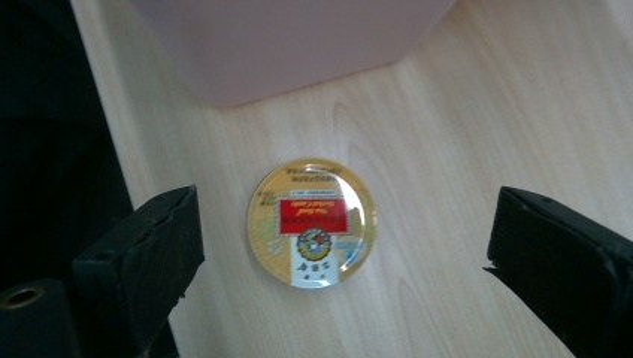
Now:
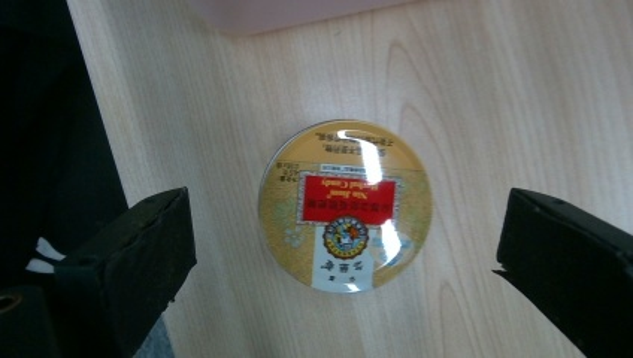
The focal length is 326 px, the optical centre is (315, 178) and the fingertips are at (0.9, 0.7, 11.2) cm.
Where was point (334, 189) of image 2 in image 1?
[302, 208]
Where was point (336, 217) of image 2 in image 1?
[305, 228]
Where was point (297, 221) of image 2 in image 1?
[276, 234]
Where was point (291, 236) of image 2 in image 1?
[273, 246]
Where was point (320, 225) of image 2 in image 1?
[294, 236]
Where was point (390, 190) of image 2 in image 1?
[343, 205]
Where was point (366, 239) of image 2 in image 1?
[329, 244]
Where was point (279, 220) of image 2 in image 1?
[263, 234]
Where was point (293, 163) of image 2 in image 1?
[270, 191]
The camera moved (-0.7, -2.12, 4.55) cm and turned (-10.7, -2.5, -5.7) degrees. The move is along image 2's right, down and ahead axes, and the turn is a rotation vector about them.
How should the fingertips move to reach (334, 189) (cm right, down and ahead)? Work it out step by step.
Match in image 1: (302, 208)
Lens distortion: small
With the camera's turn undone = (302, 208) rotated by (10.7, 2.5, 5.7) degrees = (316, 146)
Disparity in y = 146 − 189 = -43 px
Pixels from centre = 146 − 178 = -32 px
Depth = (focal length × move down − pixels from centre × move ahead) ÷ disparity = (326 × (-2.12) − (-32) × 4.55) ÷ (-43) = (-691.12 − (-145.6)) ÷ (-43) = -545.52 ÷ (-43) = 12.7 cm
Right of the camera = (x − centre x) × depth ÷ focal length = (334 − 315) × 12.7 ÷ 326 = 0.7 cm
Down from the camera = (y − centre y) × depth ÷ focal length = (189 − 178) × 12.7 ÷ 326 = 0.4 cm
From the fingertips = (right, down, depth) − fingertips = (0.7, 0.4, 12.7) − (0.9, 0.7, 11.2) = (-0.2, -0.3, 1.5) cm
Is that point where the fingertips would close? maybe
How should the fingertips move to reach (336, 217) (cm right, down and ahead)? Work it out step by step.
Match in image 1: (305, 228)
Lens distortion: small
With the camera's turn undone = (305, 228) rotated by (10.7, 2.5, 5.7) degrees = (317, 166)
Disparity in y = 166 − 217 = -51 px
Pixels from centre = 166 − 178 = -12 px
Depth = (focal length × move down − pixels from centre × move ahead) ÷ disparity = (326 × (-2.12) − (-12) × 4.55) ÷ (-51) = (-691.12 − (-54.6)) ÷ (-51) = -636.52 ÷ (-51) = 12.5 cm
Right of the camera = (x − centre x) × depth ÷ focal length = (336 − 315) × 12.5 ÷ 326 = 0.8 cm
Down from the camera = (y − centre y) × depth ÷ focal length = (217 − 178) × 12.5 ÷ 326 = 1.5 cm
From the fingertips = (right, down, depth) − fingertips = (0.8, 1.5, 12.5) − (0.9, 0.7, 11.2) = (-0.1, 0.8, 1.3) cm
Is that point where the fingertips would close? maybe
